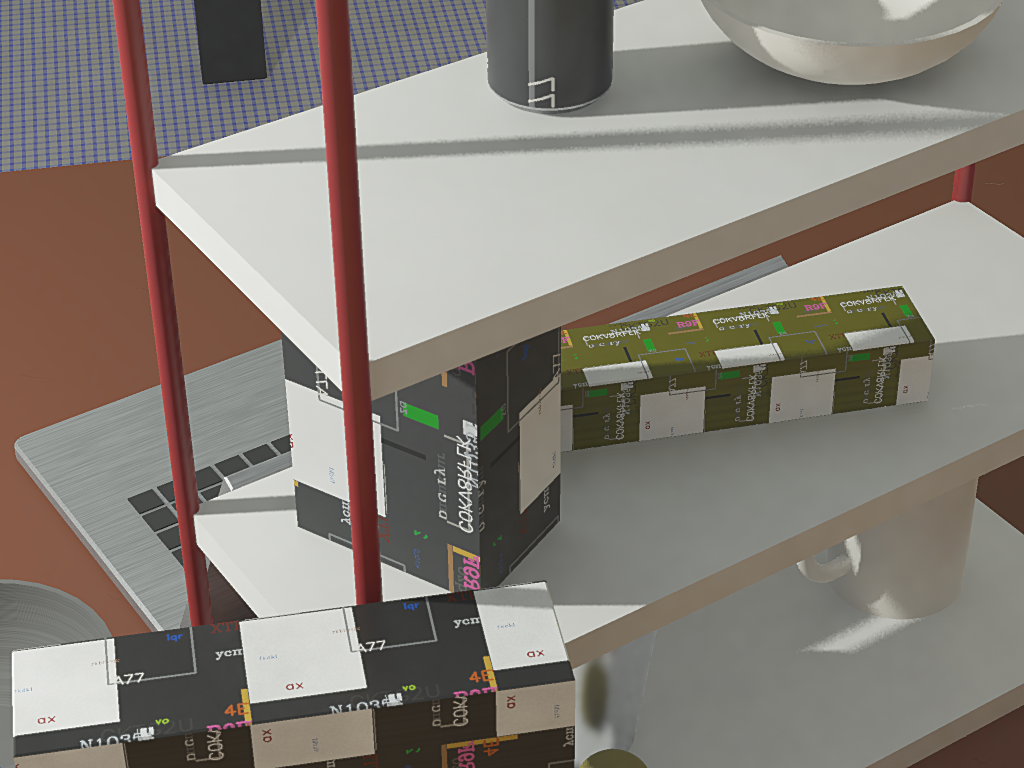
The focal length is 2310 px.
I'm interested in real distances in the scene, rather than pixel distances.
Measured point to point, the point at (743, 365) and the point at (145, 721) are 0.360 meters apart.
The box at (742, 367) has a depth from the camera of 1.071 meters.
The depth of the point at (145, 721) is 0.835 meters.
Between the point at (89, 265) and the point at (305, 757), the greater distance from the camera belongs to the point at (89, 265).
Measured from the camera, the point at (743, 365) is 1.070 meters away.
The estimated depth of the point at (520, 751) from the camera is 0.867 meters.
